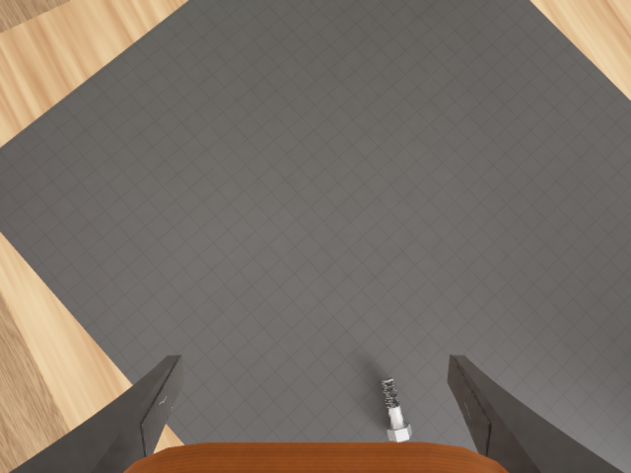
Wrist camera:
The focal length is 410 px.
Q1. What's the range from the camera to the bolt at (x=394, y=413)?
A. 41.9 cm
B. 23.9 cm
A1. B

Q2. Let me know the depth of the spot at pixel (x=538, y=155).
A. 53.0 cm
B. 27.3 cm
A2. B

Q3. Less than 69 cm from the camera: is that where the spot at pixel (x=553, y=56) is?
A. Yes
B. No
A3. A

